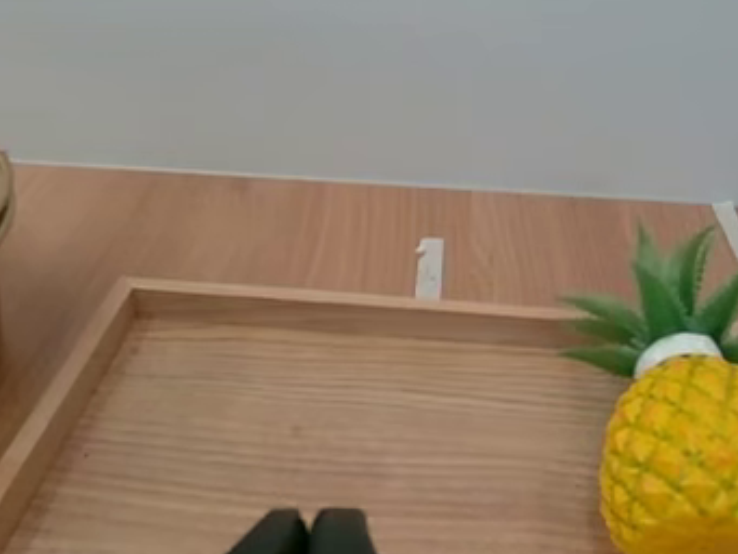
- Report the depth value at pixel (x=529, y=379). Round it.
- around 33 centimetres
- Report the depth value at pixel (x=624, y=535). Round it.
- around 23 centimetres
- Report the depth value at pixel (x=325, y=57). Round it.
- around 46 centimetres
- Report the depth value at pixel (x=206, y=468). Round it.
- around 29 centimetres
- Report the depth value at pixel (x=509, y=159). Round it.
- around 48 centimetres
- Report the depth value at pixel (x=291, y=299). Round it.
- around 35 centimetres
